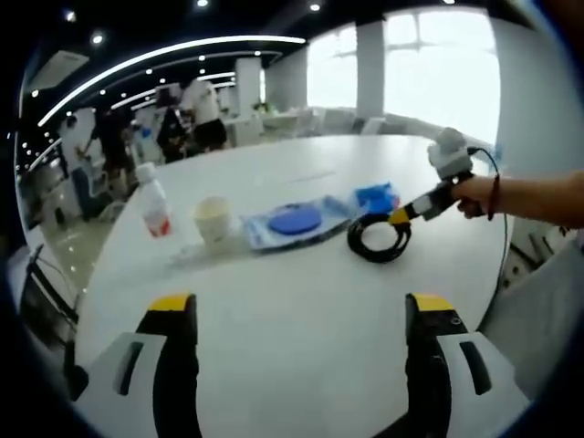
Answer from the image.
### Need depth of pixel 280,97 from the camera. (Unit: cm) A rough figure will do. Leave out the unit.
520

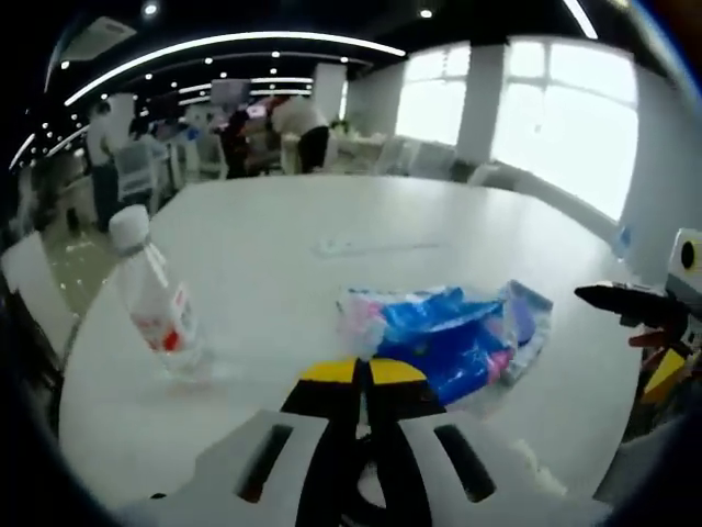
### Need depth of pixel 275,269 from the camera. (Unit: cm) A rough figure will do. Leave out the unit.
35

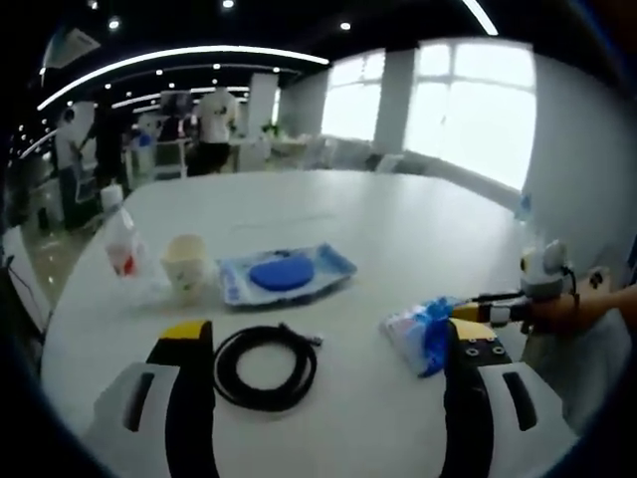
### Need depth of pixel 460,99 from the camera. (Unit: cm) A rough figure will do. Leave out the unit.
175

